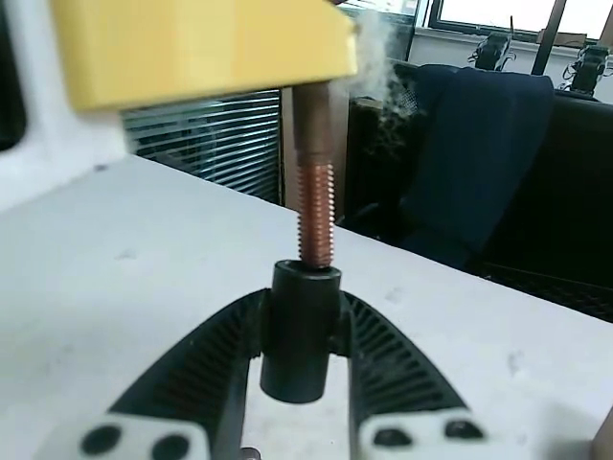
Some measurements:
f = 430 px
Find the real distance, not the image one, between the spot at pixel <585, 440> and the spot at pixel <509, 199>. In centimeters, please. 19.4 cm.
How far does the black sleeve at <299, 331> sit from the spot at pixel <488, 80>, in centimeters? 33.1 cm.
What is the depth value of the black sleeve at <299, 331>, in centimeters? 11.5 cm.
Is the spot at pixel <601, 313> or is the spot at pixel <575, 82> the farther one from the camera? The spot at pixel <575, 82>.
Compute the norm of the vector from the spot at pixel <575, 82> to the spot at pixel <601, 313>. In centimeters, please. 35.0 cm.
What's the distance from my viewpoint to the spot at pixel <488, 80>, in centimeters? 36.6 cm.
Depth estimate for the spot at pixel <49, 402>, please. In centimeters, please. 25.3 cm.
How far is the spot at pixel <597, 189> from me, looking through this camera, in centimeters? 37.8 cm.
